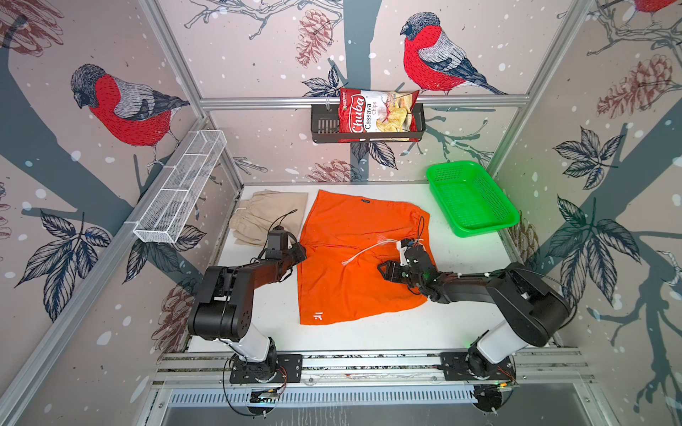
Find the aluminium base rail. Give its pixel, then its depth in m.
(399, 377), 0.733 m
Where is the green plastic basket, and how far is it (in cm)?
(461, 191), 120.1 cm
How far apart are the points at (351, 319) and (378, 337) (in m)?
0.10
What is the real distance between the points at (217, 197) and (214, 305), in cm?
73.5
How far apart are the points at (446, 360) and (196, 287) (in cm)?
87.6
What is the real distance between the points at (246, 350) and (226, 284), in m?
0.16
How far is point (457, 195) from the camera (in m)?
1.18
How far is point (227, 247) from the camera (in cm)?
102.3
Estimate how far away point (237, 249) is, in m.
1.02
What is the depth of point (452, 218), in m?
0.98
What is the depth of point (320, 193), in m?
1.18
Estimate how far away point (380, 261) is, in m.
0.95
